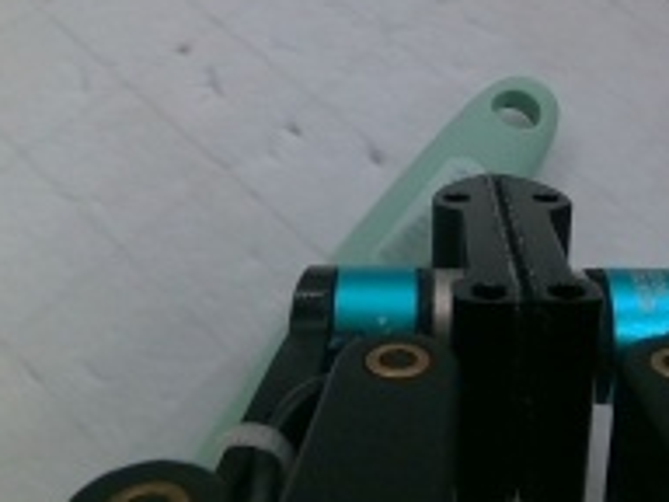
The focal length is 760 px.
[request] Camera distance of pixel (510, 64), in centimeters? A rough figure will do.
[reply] Looks like 13 centimeters.
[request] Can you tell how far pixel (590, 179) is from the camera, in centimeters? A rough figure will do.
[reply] 12 centimeters, roughly.
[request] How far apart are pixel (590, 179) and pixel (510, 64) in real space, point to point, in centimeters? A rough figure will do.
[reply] Just about 3 centimeters.
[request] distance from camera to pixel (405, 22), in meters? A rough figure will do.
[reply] Somewhere near 0.14 meters.
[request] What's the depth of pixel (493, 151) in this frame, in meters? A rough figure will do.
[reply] Looks like 0.11 meters.
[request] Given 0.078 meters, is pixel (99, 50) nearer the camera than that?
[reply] no
